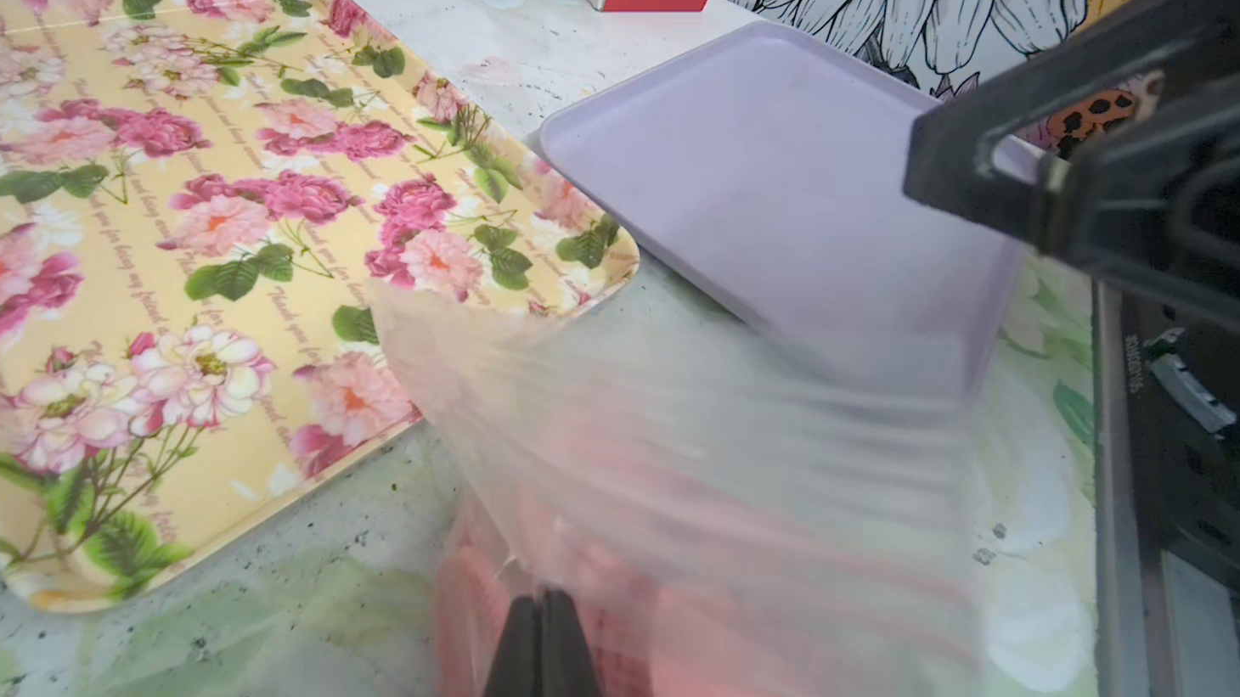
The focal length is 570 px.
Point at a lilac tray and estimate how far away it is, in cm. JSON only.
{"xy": [742, 152], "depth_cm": 33.4}
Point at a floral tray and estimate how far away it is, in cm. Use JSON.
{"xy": [159, 163], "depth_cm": 23.3}
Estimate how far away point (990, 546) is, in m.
0.196
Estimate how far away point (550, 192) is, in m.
0.262
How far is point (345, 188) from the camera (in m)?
0.245
